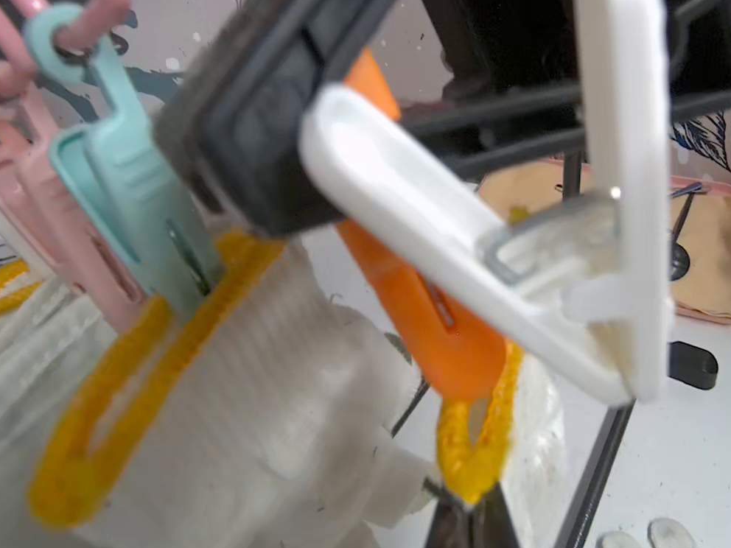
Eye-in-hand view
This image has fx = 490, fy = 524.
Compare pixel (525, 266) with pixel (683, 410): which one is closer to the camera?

pixel (525, 266)

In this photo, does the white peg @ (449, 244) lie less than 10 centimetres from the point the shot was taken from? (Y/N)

Y

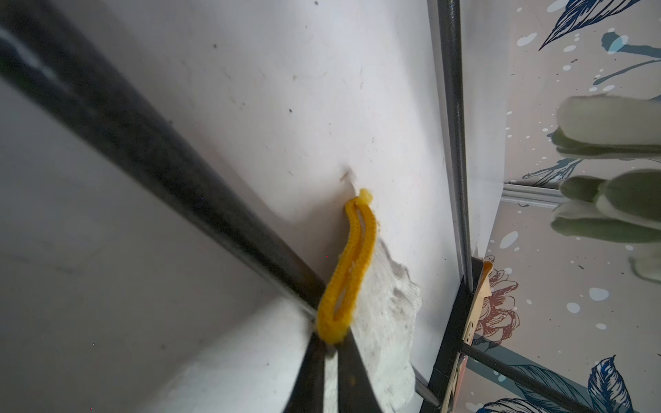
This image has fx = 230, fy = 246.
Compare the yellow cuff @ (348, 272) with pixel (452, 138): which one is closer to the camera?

the yellow cuff @ (348, 272)

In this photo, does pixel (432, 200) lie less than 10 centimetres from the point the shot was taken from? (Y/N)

N

